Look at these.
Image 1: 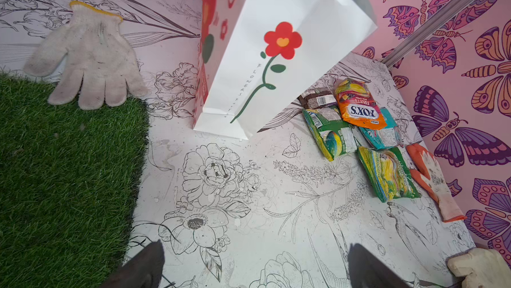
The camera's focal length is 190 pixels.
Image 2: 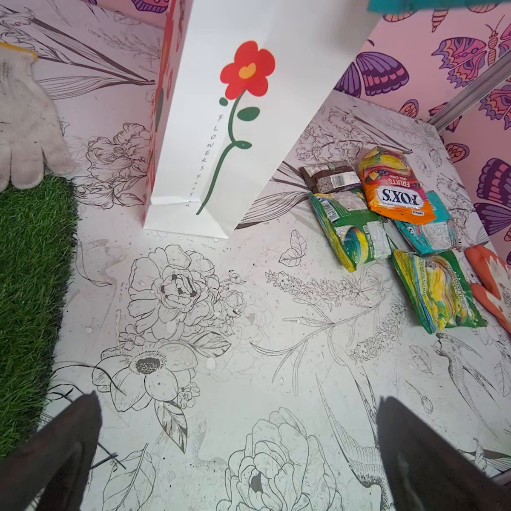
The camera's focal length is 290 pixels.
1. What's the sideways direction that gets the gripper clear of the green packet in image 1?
left
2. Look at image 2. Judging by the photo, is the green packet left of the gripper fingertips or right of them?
right
